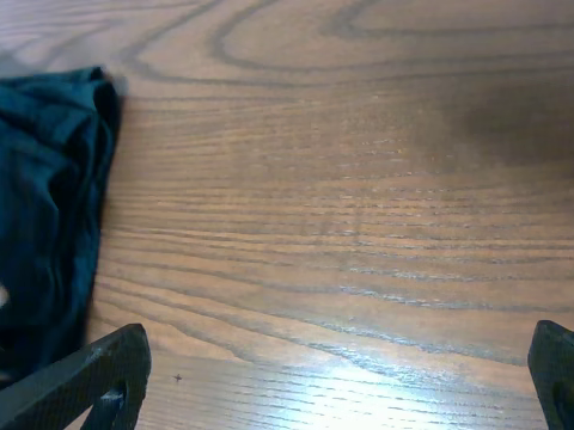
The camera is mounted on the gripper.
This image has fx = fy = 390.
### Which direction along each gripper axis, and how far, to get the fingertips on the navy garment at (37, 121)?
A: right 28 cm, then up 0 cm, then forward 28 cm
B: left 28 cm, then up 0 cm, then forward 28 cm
B

